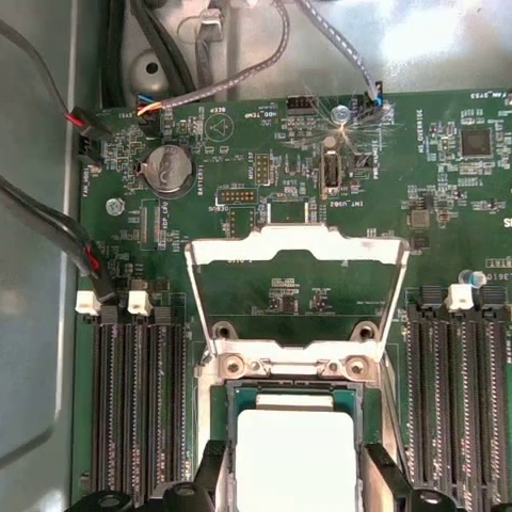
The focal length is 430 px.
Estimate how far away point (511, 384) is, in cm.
14.9
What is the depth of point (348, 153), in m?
0.17
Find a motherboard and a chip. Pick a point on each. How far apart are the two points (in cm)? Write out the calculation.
Motherboard: at (253, 140), depth: about 17.5 cm
Chip: at (293, 458), depth: about 15.4 cm
Gap across the image: about 12.2 cm
Depth gap = 17.5 - 15.4 = 2.1 cm
Total distance = sqrt(gap across the image^2 + depth gap^2) = sqrt(12.2^2 + 2.1^2) = 12.4 cm
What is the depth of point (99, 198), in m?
0.18
